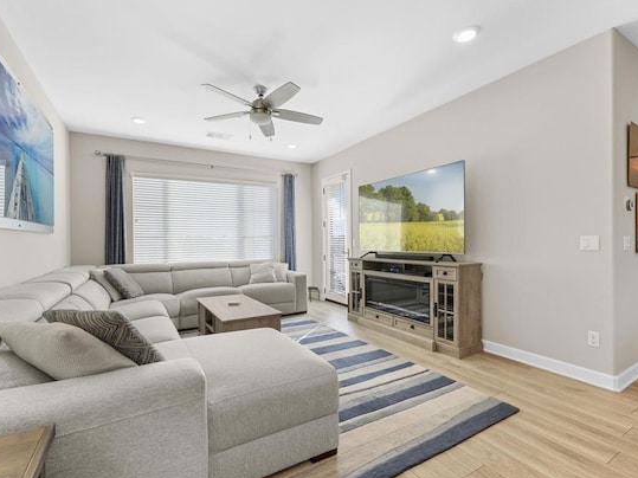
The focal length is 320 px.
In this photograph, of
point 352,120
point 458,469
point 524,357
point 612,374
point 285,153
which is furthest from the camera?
point 285,153

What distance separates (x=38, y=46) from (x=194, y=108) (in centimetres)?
140

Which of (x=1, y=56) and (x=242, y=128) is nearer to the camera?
(x=1, y=56)

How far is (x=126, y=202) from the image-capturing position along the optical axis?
464cm

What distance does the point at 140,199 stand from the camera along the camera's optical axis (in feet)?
15.7

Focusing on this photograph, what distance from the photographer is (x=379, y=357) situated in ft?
9.80

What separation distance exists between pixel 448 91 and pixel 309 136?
6.56 ft

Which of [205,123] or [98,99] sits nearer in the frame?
[98,99]

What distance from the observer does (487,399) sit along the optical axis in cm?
224

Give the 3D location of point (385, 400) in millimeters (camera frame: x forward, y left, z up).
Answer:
(2203, -458, -1126)

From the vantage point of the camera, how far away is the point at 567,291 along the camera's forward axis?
2641mm

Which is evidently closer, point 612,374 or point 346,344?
point 612,374

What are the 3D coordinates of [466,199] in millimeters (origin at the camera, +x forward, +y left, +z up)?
(3374, -1550, 415)

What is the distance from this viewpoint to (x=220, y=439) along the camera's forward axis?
4.31 ft

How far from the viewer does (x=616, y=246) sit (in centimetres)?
241

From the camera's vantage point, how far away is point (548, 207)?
2751mm

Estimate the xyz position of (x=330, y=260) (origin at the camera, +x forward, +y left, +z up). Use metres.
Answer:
(5.81, -0.21, -0.41)

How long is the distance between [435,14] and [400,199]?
2010 mm

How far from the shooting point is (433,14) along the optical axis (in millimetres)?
2170

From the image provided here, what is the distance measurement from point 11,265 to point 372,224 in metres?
3.66

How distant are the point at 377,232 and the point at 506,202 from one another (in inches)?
63.4

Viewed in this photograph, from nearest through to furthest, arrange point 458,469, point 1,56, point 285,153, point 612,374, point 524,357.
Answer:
point 458,469 → point 1,56 → point 612,374 → point 524,357 → point 285,153

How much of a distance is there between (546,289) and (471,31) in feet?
7.08
